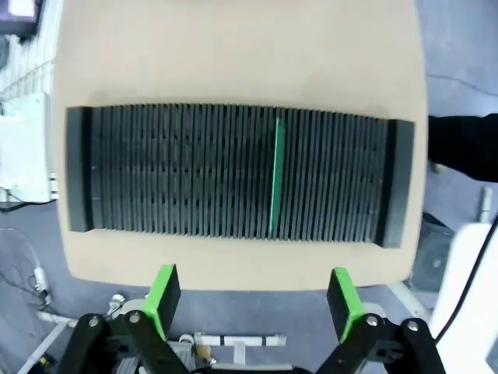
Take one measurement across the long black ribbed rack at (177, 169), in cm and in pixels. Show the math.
True size ≈ 17.5 cm
Opposite edges: (234, 237), (241, 105)
Size in pixels = √((241 − 234)² + (237 − 105)²) = 132 px
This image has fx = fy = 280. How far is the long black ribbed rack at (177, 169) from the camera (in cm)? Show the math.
Distance = focal length × true size / size in pixels = 280 × 17.5 / 132 = 37.1 cm
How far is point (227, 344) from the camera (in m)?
1.405
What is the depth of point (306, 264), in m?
0.404
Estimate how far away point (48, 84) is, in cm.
47.5
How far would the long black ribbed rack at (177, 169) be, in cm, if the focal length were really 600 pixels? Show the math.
Distance = focal length × true size / size in pixels = 600 × 17.5 / 132 = 79.5 cm
